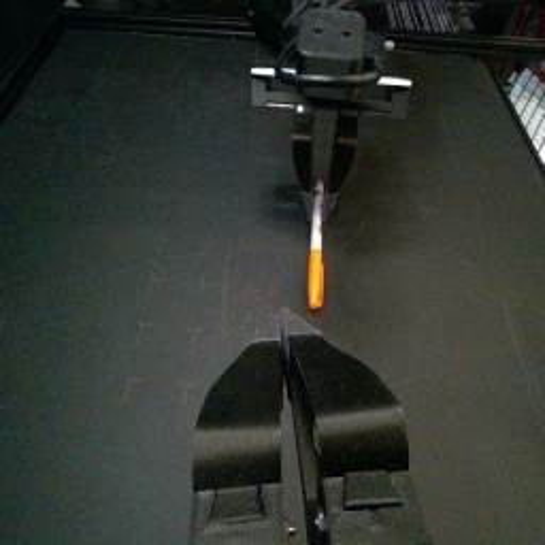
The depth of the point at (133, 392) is 266 millimeters.
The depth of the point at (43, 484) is 236 millimeters.
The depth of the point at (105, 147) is 414 millimeters.
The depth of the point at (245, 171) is 398 millimeters.
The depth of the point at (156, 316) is 301 millimeters.
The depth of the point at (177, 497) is 235 millimeters.
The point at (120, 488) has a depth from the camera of 235 millimeters.
